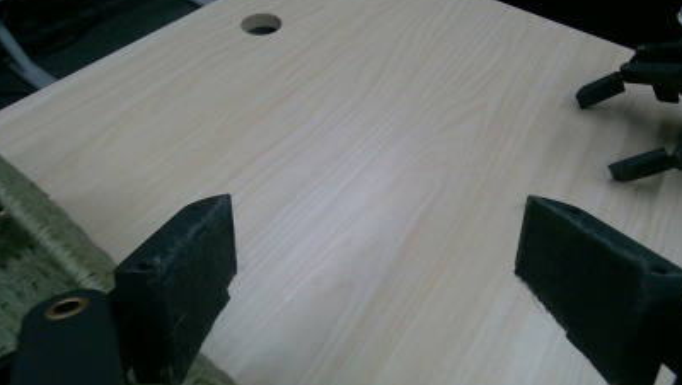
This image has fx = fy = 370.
The distance between the camera and the spot at pixel (213, 16) comes out to 454 mm.
The straight-line distance between the spot at pixel (261, 363) and the spot at pixel (300, 55) is 320 mm.
The picture puts the spot at pixel (157, 159) at a depth of 319 mm.
Of the spot at pixel (104, 91) and the spot at pixel (401, 375), the camera is farther from the spot at pixel (104, 91).
The segment joining the spot at pixel (500, 19) and the spot at pixel (157, 159) has a length of 451 mm.
The picture puts the spot at pixel (261, 363) at a depth of 228 mm.
Between the spot at pixel (401, 375) and the spot at pixel (213, 16), the distance is 446 mm.
The spot at pixel (500, 19) is at a depth of 483 mm.
